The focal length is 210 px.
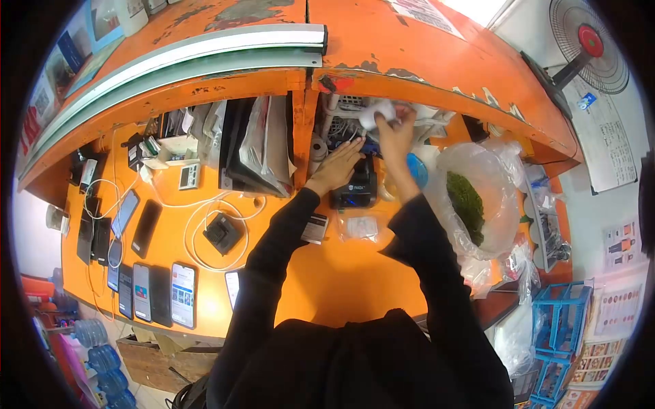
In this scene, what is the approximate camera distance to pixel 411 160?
445 mm

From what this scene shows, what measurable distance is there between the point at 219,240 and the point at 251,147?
24.9 centimetres

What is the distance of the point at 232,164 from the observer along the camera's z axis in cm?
32.4

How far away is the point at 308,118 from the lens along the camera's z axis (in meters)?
0.258

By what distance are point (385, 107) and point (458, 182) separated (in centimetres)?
33.5

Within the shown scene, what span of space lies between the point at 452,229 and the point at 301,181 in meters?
0.337

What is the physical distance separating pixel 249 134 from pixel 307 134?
9.8 centimetres

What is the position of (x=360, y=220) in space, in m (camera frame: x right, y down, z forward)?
(0.065, 0.040, 0.539)

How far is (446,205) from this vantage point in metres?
0.337

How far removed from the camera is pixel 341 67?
0.153 m

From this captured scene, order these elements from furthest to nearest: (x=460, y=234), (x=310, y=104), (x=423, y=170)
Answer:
1. (x=423, y=170)
2. (x=460, y=234)
3. (x=310, y=104)

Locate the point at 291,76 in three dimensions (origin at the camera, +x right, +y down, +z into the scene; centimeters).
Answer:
(-3.8, -11.3, 15.6)

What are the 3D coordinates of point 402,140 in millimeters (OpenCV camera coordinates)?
(111, -105, 319)

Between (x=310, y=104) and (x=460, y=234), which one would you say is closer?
(x=310, y=104)

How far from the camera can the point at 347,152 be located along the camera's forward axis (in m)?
0.448

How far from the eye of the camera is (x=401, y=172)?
0.323 meters

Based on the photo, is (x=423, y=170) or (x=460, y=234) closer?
(x=460, y=234)

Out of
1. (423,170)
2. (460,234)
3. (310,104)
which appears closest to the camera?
(310,104)

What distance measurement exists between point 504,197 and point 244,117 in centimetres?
60.8

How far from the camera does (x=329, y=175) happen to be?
431 millimetres

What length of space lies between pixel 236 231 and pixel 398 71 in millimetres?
453

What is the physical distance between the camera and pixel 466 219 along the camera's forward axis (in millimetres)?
478
